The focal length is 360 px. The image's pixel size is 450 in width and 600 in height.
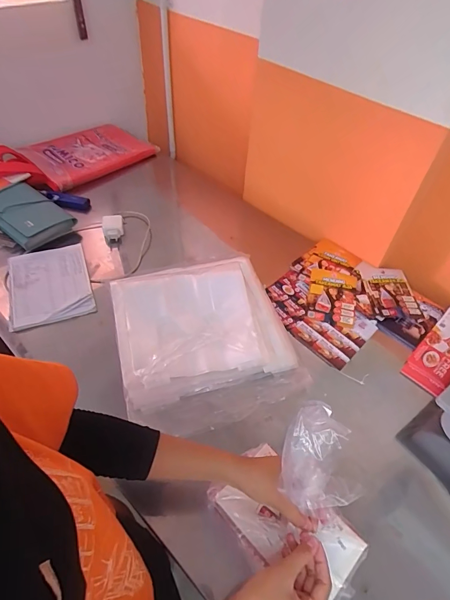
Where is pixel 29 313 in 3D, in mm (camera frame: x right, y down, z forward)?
(-402, 28, 747)

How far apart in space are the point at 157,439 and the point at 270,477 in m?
0.147

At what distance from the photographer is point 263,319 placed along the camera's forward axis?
71.6cm

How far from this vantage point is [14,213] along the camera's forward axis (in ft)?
2.912

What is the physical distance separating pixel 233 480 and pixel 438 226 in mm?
696

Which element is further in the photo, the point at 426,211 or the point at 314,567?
the point at 426,211

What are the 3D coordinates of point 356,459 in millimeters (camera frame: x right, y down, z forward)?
(241, 293, 668)

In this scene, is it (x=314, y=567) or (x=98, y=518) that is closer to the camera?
(x=98, y=518)

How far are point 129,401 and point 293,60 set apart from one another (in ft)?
3.527

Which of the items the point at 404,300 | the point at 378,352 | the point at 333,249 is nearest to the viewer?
the point at 378,352

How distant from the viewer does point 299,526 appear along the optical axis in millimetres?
439

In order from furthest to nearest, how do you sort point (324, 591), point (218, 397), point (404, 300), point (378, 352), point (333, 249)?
point (333, 249), point (404, 300), point (378, 352), point (218, 397), point (324, 591)

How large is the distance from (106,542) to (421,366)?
2.063 feet

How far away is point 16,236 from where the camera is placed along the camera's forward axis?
85.8 cm

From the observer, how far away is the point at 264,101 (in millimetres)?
1045

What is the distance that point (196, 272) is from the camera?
0.798 metres

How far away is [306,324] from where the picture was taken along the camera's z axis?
2.518 feet

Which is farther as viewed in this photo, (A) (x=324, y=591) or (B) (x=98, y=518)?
(A) (x=324, y=591)

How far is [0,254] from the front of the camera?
0.851 meters

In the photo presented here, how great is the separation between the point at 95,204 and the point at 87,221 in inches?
2.97

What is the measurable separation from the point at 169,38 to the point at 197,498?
107.4 cm

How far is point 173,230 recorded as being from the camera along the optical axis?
38.62 inches

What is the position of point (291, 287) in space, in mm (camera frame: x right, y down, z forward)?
(152, -29, 830)
